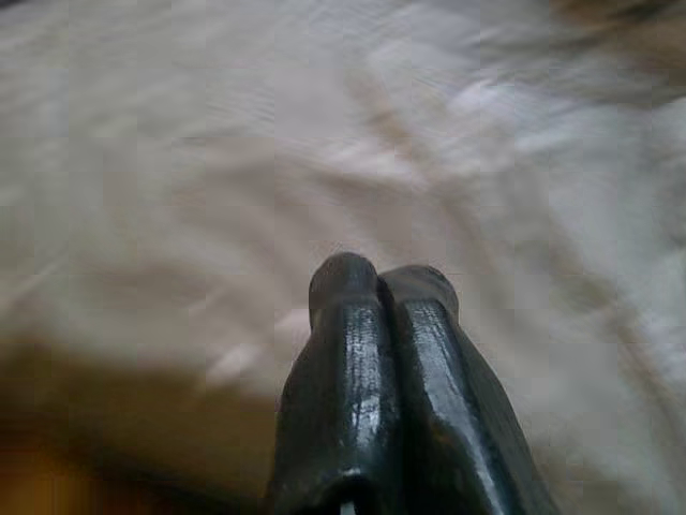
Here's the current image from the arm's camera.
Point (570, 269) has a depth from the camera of 38.9 centimeters.
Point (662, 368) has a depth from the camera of 34.8 centimeters.
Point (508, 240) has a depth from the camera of 40.0 centimeters.
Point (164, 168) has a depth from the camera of 41.1 centimeters.
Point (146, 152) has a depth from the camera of 42.0 centimeters.
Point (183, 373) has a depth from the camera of 32.1 centimeters.
